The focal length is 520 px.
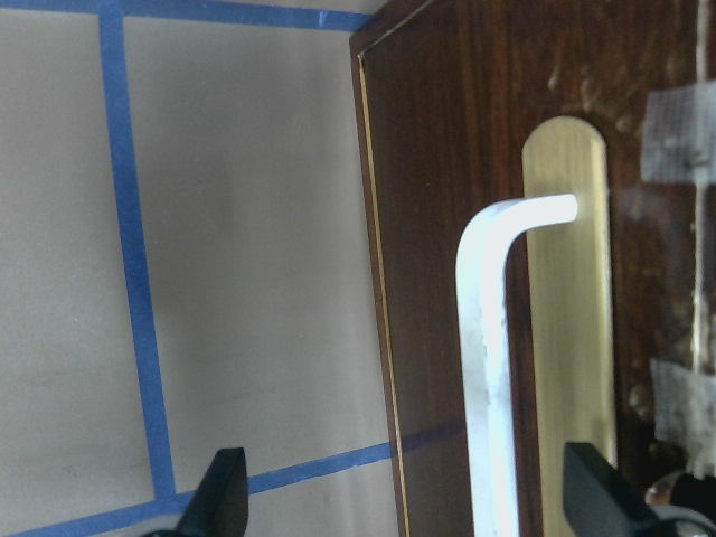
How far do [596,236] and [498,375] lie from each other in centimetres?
4.3

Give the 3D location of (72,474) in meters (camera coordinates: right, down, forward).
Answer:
(-0.135, 0.096, 0.242)

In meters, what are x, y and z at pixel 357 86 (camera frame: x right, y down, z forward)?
(-0.002, -0.096, 0.272)

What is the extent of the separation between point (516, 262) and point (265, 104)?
0.16 metres

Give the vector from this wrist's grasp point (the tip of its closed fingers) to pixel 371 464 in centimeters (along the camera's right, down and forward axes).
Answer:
(-0.6, 5.5, 14.1)

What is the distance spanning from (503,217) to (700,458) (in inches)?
2.78

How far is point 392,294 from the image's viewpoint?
27.2 cm

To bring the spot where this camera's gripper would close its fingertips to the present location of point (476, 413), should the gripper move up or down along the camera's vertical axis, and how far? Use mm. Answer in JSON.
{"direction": "up", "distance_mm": 19}

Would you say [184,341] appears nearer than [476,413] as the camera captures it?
No

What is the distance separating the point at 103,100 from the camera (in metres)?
0.23

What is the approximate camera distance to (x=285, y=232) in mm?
271

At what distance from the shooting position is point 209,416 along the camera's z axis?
0.865 ft

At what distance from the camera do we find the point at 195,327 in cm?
25.7

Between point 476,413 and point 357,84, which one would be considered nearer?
point 476,413

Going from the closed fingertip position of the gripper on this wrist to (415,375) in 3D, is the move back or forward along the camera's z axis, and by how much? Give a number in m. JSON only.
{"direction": "forward", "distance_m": 0.100}

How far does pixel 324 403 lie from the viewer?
0.29m

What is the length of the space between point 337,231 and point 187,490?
15.4 centimetres

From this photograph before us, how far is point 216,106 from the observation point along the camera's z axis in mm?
253

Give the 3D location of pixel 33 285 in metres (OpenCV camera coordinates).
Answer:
(-0.145, 0.007, 0.230)

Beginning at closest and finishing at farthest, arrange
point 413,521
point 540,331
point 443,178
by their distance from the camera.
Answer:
1. point 540,331
2. point 443,178
3. point 413,521

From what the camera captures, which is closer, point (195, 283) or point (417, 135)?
point (417, 135)

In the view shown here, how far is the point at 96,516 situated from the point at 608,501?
23.3 cm

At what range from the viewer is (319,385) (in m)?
0.28

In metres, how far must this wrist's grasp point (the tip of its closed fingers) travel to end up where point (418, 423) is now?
0.11

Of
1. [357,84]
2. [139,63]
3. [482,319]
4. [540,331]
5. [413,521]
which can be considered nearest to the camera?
[482,319]

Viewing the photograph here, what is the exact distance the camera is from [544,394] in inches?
6.23
